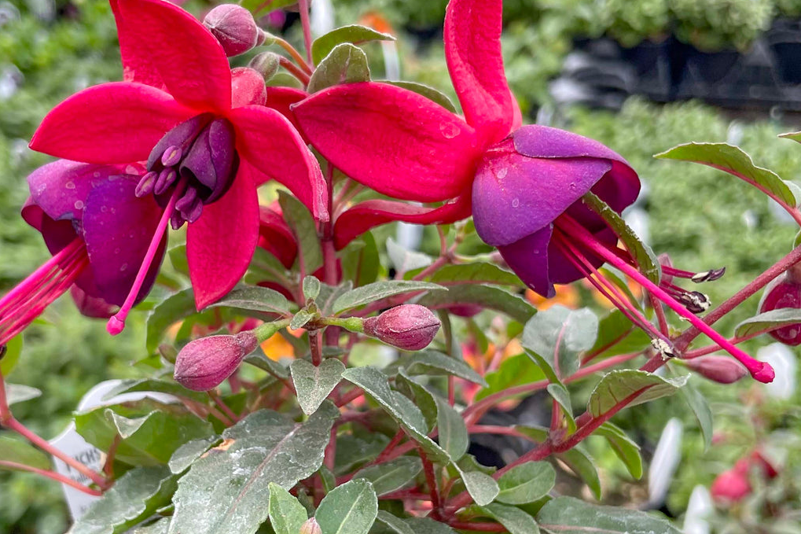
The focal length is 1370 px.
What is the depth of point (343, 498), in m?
0.26
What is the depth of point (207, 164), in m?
0.24
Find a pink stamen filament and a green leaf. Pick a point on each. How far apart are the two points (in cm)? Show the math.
Pink stamen filament: at (663, 297), depth ≈ 23.6 cm
Green leaf: at (240, 485), depth ≈ 25.7 cm
Gap in the image plane ≈ 8.2 cm
Depth gap = 25.7 - 23.6 = 2.1 cm
Straight-line distance = sqrt(gap in the image plane^2 + depth gap^2) = sqrt(8.2^2 + 2.1^2) = 8.5 cm
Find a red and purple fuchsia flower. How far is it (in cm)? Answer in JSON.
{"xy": [490, 167], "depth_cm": 25.0}
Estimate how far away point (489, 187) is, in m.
0.25
